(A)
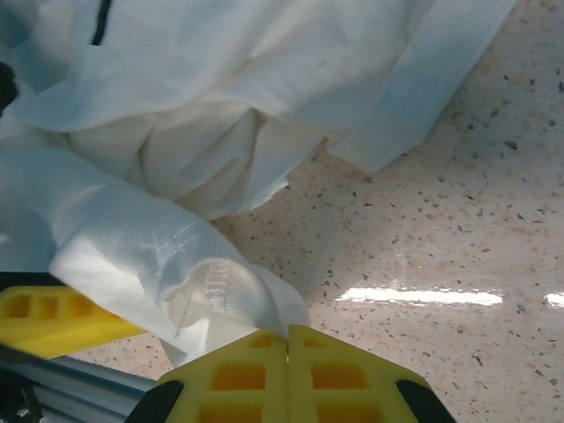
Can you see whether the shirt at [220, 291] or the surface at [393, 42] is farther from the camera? The surface at [393, 42].
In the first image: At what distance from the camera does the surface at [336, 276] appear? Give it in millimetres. 172mm.
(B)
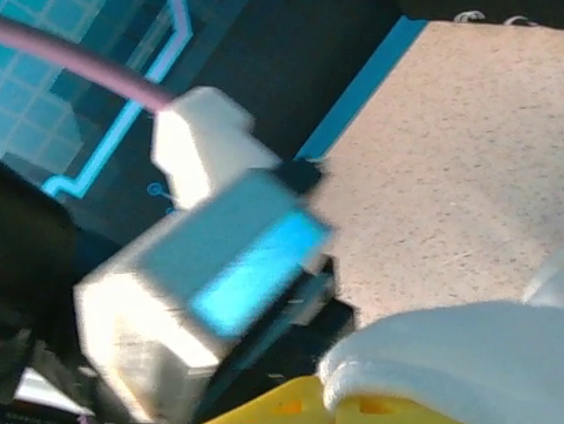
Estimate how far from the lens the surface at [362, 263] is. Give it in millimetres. 528mm.
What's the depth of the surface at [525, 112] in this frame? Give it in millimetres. 452mm.
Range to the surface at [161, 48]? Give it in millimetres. 633mm.
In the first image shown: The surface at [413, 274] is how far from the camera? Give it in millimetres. 153mm.
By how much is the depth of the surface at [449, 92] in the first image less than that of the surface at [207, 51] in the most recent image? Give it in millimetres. 519mm.
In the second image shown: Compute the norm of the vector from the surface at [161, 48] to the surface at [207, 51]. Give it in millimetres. 52mm.
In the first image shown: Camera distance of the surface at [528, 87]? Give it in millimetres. 119mm.
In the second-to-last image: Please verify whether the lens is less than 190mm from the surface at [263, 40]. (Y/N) Y.
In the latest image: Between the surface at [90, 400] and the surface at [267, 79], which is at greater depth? The surface at [267, 79].
